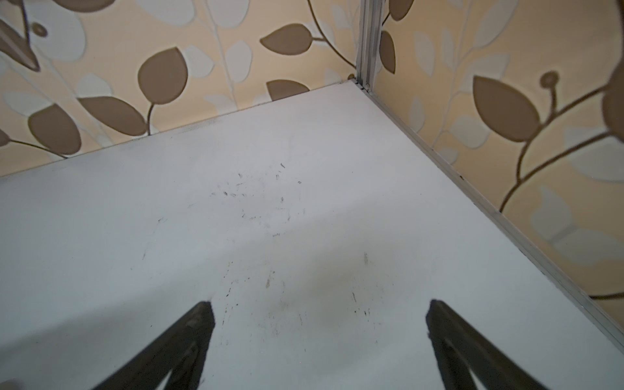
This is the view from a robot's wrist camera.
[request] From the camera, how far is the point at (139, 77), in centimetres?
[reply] 40.8cm.
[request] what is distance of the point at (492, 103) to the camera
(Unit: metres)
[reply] 0.308m.
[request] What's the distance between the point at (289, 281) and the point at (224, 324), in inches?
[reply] 3.0in.
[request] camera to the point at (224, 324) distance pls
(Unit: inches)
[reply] 9.1in.
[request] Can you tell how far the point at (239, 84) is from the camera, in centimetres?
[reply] 47.8cm.
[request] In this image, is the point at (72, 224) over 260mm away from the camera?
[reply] Yes.
